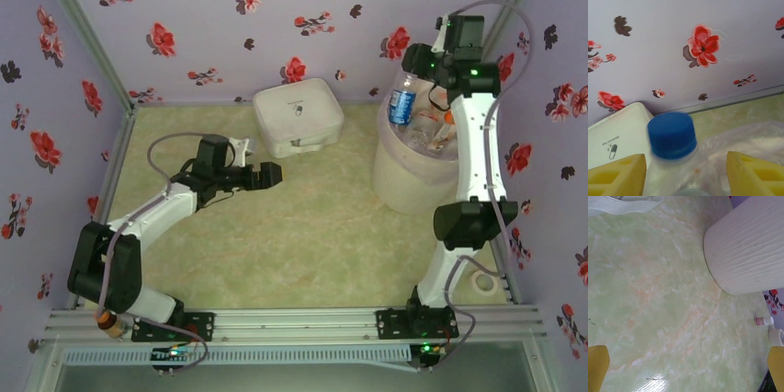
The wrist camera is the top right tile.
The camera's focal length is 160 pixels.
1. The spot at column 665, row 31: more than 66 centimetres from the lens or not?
No
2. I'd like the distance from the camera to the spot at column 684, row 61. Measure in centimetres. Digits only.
39.5
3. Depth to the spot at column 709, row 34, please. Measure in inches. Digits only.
13.3
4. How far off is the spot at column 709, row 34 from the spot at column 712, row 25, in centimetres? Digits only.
2.0
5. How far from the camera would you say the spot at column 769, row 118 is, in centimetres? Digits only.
46.1
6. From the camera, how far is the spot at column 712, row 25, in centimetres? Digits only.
32.2
